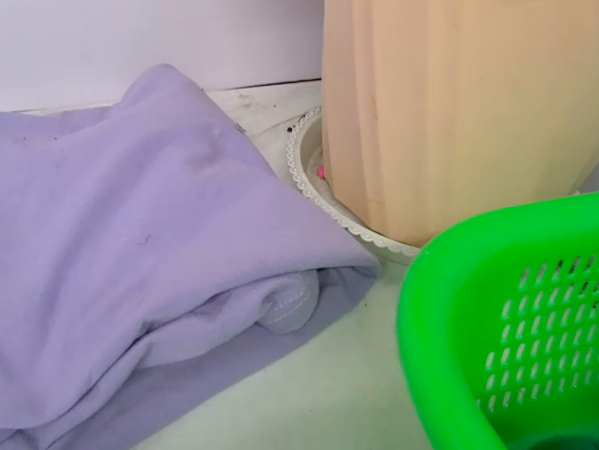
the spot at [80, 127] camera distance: 34 cm
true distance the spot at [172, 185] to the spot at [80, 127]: 14 cm
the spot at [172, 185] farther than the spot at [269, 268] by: 3 cm
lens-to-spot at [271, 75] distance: 47 cm
